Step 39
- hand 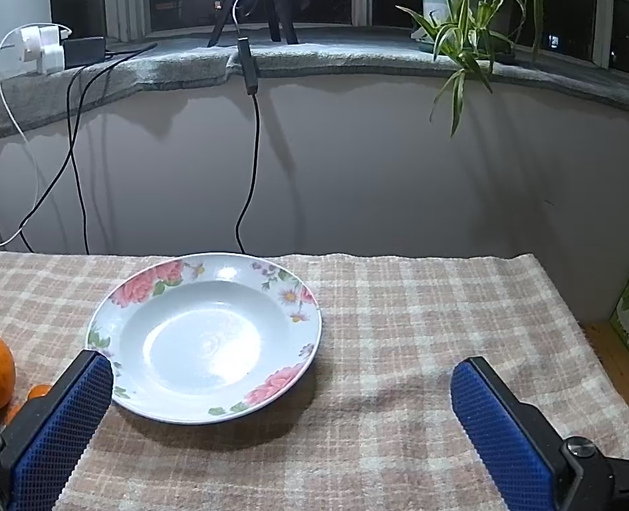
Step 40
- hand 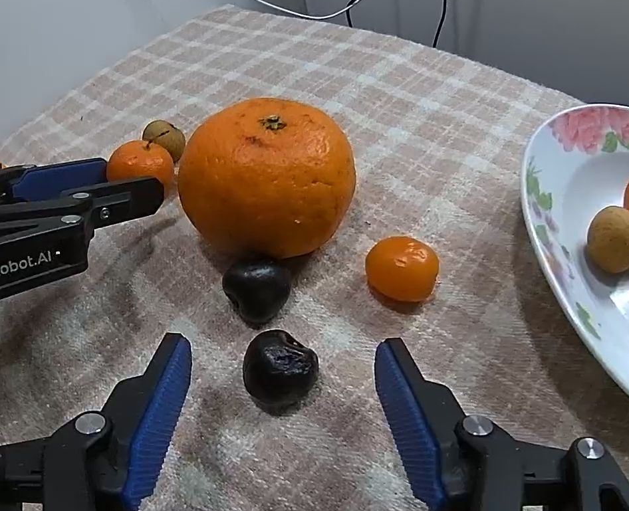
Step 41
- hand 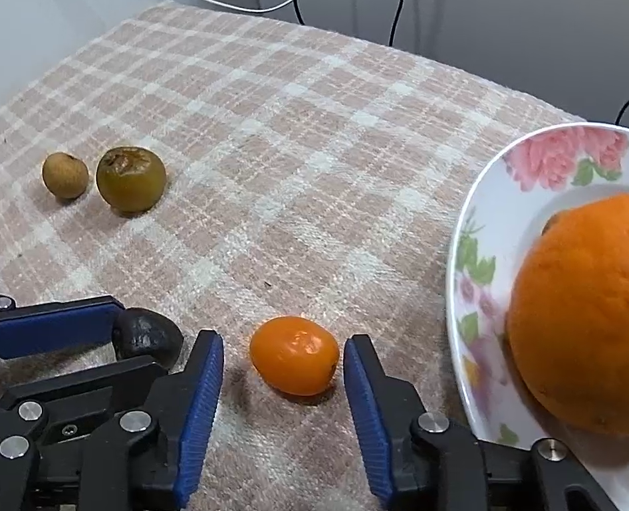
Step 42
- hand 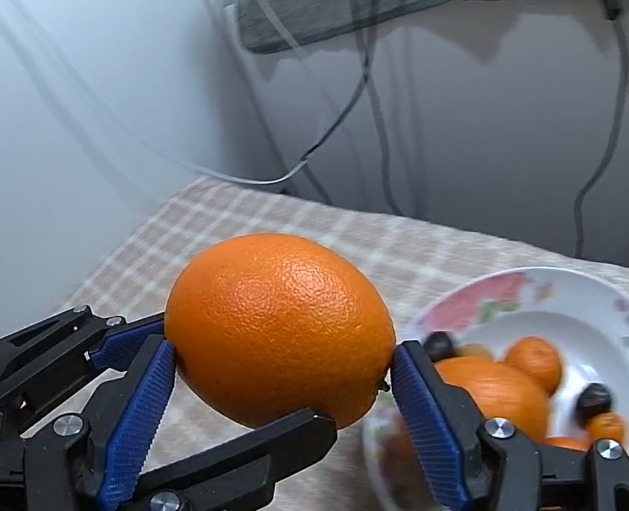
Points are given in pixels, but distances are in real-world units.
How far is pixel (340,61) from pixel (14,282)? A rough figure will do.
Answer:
Just about 47 cm.
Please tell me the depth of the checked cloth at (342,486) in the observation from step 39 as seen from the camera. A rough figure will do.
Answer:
It's about 22 cm away.
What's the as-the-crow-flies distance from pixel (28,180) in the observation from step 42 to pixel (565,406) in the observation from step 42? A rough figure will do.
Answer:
About 53 cm, straight-line.
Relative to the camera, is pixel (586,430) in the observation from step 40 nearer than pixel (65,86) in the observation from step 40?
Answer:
yes
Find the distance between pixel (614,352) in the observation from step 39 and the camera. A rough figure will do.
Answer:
63 cm, roughly.
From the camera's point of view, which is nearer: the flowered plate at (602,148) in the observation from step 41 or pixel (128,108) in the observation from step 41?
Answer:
The flowered plate at (602,148) in the observation from step 41 is nearer the lens.
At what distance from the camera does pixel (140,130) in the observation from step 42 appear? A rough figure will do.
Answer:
Its depth is about 47 cm.
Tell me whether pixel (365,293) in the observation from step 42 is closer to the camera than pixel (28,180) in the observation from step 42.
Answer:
yes
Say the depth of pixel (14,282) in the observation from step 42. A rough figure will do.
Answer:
Roughly 39 cm.
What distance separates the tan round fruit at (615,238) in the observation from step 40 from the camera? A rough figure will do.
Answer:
13 cm.
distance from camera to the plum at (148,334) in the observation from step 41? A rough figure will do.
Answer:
About 13 cm.
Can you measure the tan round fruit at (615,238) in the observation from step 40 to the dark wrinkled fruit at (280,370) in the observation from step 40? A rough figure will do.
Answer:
I get 14 cm.
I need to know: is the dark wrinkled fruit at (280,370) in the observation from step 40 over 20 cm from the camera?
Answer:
no
